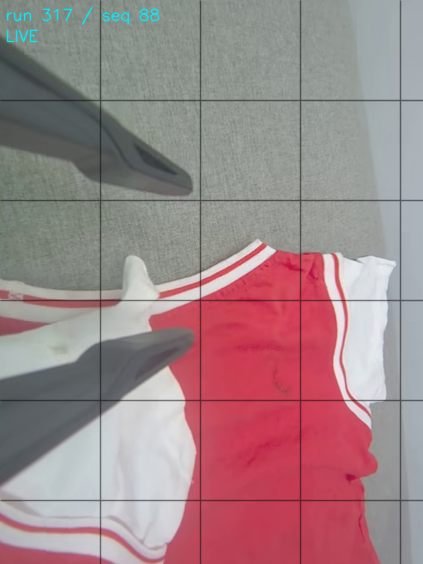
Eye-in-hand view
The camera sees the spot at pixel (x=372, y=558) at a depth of 0.330 m.
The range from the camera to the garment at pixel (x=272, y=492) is 0.237 m.
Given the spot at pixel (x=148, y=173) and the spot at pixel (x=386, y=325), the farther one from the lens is the spot at pixel (x=386, y=325).
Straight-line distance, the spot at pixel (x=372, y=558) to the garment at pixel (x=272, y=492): 0.195 m.
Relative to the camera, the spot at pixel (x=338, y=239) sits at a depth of 0.292 m.
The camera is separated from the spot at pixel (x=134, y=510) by 0.163 m.
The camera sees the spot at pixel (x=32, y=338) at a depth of 0.140 m.
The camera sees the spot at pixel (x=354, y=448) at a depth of 0.279 m.
